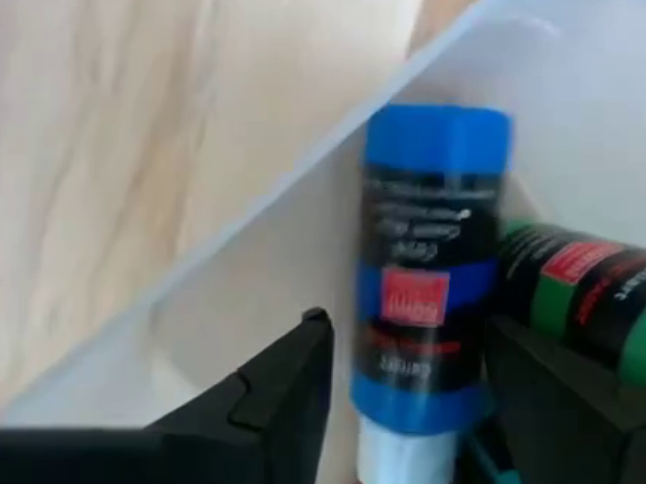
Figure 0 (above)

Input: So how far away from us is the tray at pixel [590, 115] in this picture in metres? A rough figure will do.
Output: 0.10 m.
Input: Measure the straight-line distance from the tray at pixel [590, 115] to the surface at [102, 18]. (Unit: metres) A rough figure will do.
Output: 0.10 m.
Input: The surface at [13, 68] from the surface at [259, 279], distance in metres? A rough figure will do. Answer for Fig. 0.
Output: 0.06 m.
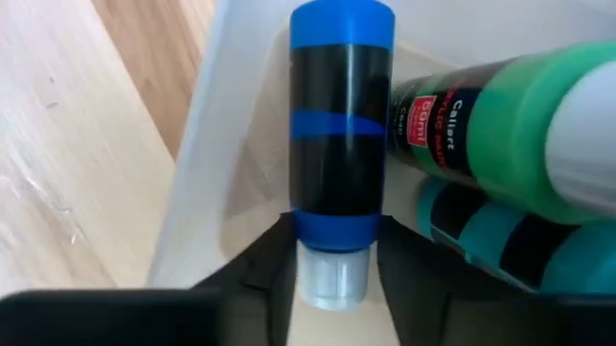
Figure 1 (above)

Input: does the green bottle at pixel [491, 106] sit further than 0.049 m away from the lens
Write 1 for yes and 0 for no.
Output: 1
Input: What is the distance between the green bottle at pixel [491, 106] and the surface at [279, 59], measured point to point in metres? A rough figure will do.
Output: 0.07 m.
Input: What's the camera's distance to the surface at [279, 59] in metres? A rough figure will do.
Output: 0.11 m.
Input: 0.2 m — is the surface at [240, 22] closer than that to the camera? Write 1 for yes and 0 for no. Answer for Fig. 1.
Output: 1
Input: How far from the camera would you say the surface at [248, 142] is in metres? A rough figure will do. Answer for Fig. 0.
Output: 0.10 m.
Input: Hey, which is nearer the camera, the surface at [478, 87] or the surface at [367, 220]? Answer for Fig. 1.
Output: The surface at [478, 87].
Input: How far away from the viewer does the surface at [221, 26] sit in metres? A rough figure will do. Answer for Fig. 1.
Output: 0.11 m.
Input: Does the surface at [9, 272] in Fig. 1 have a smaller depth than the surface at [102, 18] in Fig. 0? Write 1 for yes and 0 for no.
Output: 0
